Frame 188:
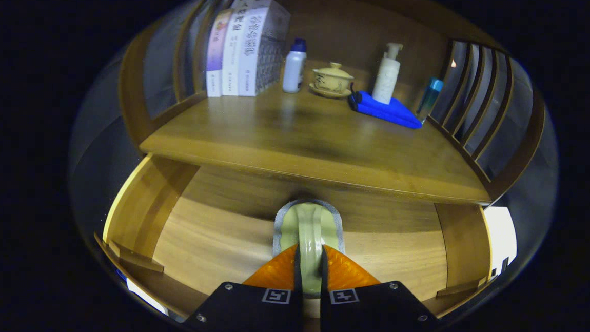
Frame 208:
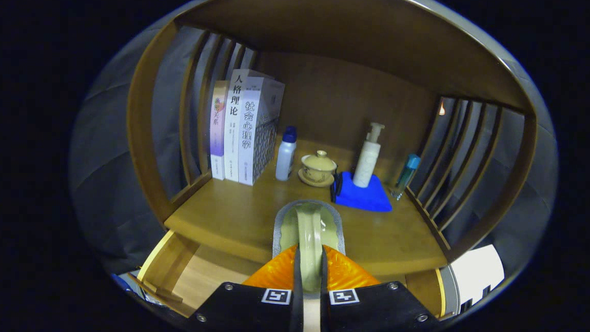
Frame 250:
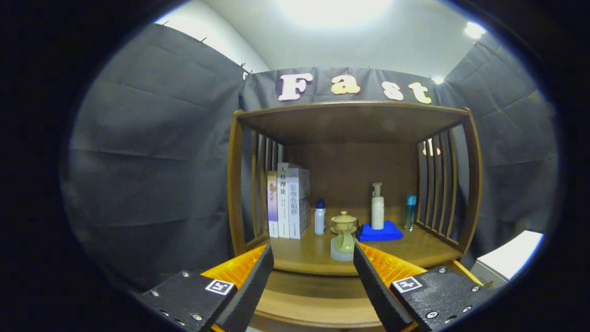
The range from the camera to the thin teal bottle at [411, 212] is 17.0 inches.
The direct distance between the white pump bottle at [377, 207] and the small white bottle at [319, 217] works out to 7.5 inches.
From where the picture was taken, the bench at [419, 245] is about 12.0 inches away.
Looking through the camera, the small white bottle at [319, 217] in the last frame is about 19.3 inches away.
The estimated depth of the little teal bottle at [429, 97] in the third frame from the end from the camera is 9.9 inches.
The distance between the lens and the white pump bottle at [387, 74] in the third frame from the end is 10.0 inches.
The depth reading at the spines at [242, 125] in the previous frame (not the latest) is 11.4 inches.
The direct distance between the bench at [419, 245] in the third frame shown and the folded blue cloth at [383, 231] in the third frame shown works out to 5.2 inches.
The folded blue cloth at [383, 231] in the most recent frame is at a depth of 16.6 inches.
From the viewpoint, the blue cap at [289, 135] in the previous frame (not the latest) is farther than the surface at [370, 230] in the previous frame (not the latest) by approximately 3.0 inches.
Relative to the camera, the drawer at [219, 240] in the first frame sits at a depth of 7.5 inches.
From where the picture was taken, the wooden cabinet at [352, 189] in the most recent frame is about 23.1 inches away.
